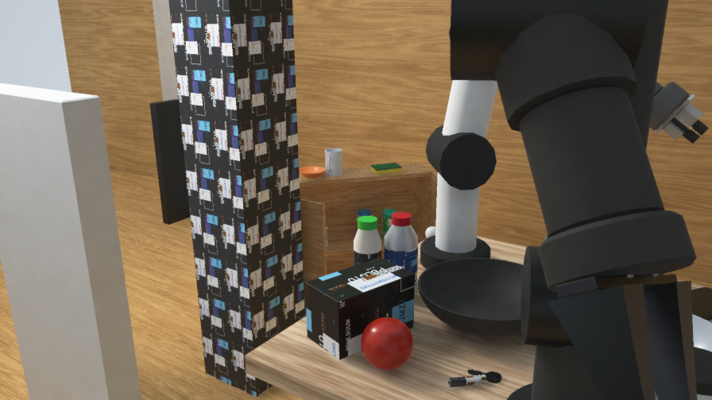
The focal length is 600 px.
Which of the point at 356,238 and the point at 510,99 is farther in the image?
the point at 356,238

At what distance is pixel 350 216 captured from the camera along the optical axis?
2641 mm

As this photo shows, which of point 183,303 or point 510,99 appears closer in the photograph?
point 510,99

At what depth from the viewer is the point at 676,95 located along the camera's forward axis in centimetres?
101.0

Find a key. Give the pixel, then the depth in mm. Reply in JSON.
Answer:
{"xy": [489, 375], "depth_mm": 728}

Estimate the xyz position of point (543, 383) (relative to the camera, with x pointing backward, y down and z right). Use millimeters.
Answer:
(-580, 176, 180)

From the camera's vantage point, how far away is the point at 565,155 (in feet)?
1.030

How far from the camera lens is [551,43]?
1.050ft

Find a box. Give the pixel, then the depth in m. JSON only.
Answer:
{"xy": [357, 303], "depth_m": 0.763}

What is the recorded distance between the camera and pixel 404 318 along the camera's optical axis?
0.826 meters

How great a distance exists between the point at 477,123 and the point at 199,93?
115.7cm

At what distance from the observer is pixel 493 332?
0.773 metres

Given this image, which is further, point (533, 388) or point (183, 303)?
point (183, 303)

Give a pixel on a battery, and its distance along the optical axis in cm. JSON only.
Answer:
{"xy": [467, 380], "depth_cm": 71.0}

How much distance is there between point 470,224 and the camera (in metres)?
0.995

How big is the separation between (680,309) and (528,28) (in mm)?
171

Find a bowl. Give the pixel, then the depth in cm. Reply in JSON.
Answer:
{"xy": [475, 295], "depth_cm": 91.6}

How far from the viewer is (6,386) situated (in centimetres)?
218.0

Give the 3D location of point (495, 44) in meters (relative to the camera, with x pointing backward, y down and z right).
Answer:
(-0.338, -0.087, 0.078)

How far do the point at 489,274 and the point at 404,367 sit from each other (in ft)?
0.822

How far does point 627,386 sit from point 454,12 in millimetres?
209
